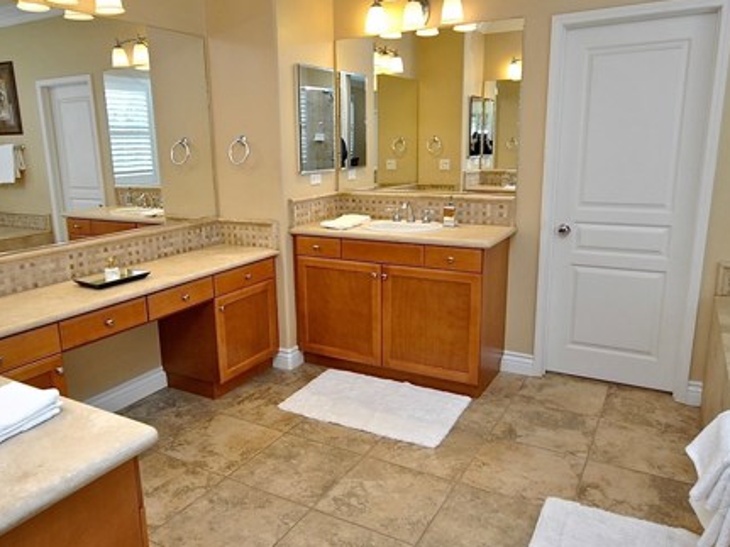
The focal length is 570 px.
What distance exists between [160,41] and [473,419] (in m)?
2.73

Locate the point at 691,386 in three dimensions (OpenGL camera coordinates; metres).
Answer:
(1.76, -0.61, -3.19)

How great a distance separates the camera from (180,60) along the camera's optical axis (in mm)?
3332

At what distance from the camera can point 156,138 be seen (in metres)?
3.33

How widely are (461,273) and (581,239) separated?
2.61 feet

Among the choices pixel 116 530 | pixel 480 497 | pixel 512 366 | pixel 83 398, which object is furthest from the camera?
pixel 512 366

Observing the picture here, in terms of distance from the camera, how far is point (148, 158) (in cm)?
328

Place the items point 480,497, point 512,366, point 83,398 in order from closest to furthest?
point 480,497
point 83,398
point 512,366

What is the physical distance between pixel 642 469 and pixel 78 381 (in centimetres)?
272

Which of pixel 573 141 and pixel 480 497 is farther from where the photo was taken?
pixel 573 141

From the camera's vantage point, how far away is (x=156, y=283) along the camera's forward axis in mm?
2695

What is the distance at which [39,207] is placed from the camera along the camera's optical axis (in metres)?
2.64

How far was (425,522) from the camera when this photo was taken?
224cm

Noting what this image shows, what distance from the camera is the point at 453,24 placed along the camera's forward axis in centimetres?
340

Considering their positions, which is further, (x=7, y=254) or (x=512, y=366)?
(x=512, y=366)

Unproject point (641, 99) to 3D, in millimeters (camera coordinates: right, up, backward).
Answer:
(1453, 923, -3100)

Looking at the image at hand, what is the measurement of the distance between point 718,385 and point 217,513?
6.87 feet

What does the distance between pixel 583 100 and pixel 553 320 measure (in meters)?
1.28

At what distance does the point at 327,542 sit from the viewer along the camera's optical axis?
2122 mm

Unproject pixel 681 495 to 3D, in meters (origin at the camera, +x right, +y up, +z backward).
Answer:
(1.28, -0.90, -2.41)

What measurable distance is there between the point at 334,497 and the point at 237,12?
2.68 meters

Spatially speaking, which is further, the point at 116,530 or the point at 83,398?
the point at 83,398

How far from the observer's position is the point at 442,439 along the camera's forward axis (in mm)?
2840
